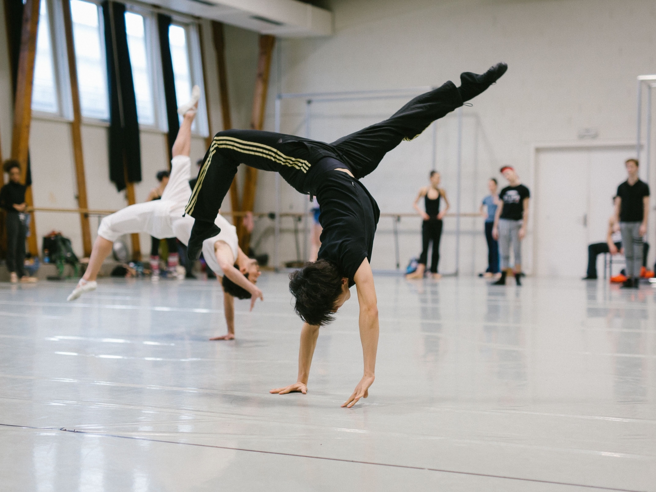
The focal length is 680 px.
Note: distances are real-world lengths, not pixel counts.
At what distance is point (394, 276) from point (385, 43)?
4.62 m

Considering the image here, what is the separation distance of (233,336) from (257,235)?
9833 millimetres

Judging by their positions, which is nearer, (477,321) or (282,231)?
(477,321)

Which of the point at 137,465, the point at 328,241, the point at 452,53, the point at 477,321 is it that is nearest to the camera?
the point at 137,465

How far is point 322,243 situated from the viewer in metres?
2.82

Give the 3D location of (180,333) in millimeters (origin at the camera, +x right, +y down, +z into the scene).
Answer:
(-1019, 606, 4667)

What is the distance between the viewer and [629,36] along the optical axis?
11.2m

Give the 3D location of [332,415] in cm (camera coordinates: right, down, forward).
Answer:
(2, 63, 254)

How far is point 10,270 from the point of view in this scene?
899 centimetres

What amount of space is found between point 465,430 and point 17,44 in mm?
9558

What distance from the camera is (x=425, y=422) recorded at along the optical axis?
2433 mm

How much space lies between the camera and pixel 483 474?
1.88 meters

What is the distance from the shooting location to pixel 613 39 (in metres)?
11.3

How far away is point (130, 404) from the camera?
8.74 feet

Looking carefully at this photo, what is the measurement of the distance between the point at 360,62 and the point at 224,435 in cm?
1163

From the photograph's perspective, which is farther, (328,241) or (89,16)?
(89,16)

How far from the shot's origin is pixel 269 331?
4795 mm

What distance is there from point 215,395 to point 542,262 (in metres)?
10.1

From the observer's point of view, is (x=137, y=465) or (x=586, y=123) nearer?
(x=137, y=465)

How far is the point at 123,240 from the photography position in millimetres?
11530

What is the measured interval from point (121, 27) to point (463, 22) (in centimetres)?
600

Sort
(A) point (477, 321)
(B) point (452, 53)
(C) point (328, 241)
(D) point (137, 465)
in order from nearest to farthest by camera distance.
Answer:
(D) point (137, 465) < (C) point (328, 241) < (A) point (477, 321) < (B) point (452, 53)

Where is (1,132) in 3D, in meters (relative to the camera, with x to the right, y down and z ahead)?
(-4.66, -1.62, 9.66)
